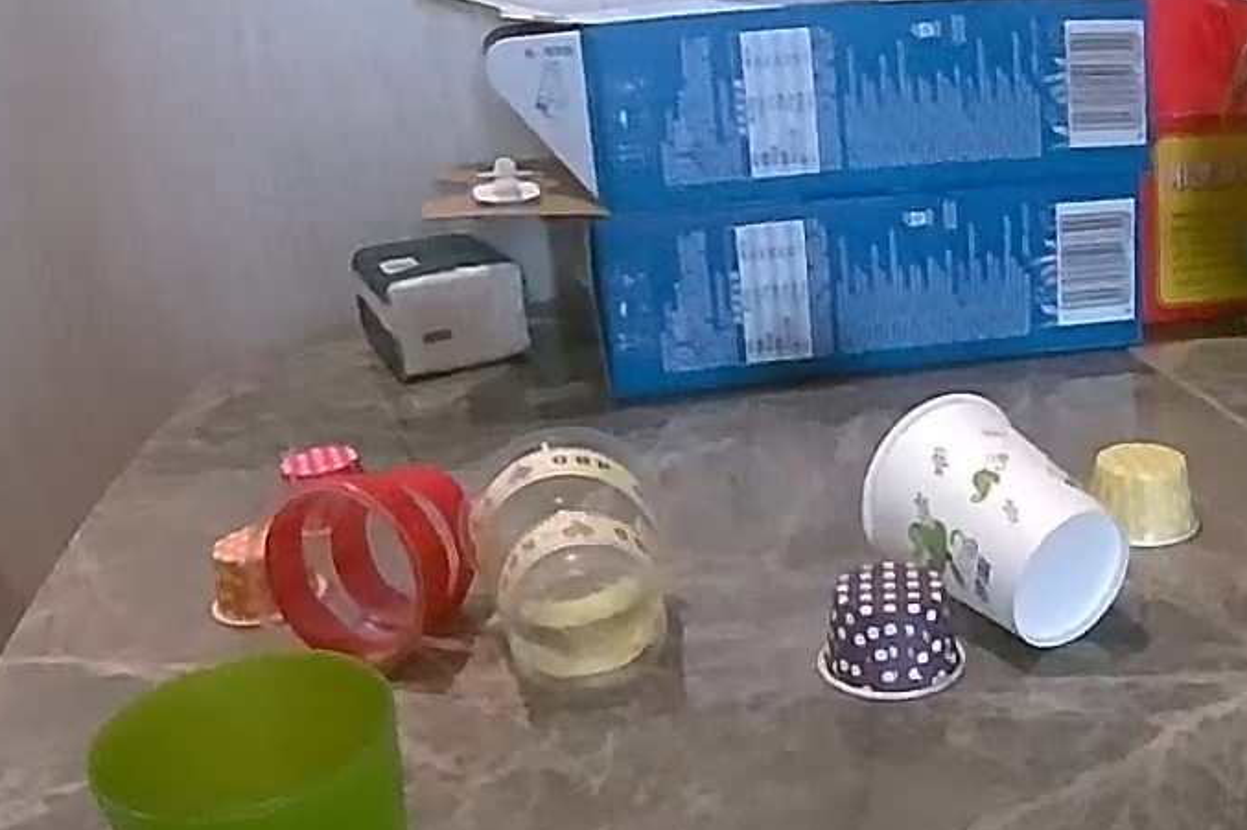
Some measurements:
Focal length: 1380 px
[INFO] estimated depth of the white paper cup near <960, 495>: 0.45 meters
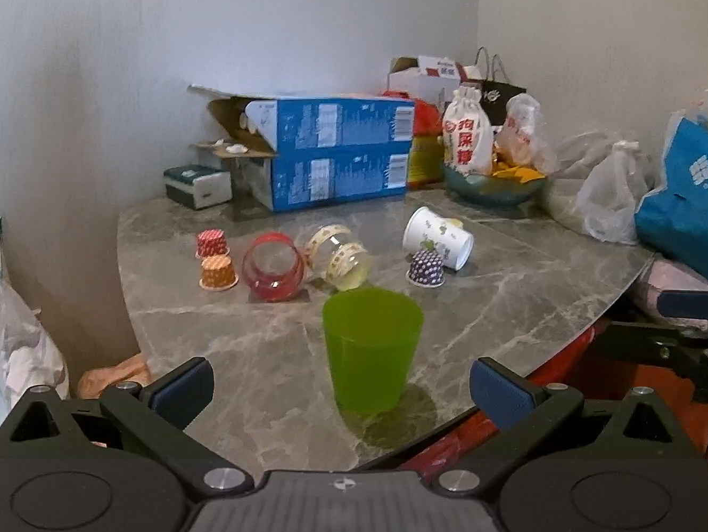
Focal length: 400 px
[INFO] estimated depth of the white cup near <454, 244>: 0.49 meters
